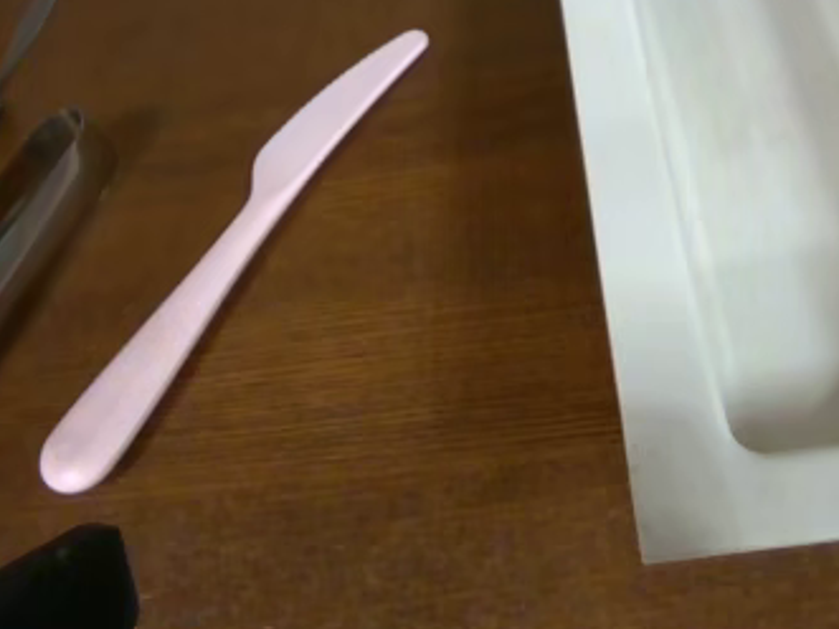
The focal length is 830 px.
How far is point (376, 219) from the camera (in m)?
0.244
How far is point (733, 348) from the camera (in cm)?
20.3
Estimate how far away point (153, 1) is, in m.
0.317
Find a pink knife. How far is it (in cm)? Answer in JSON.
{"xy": [82, 450], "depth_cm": 21.5}
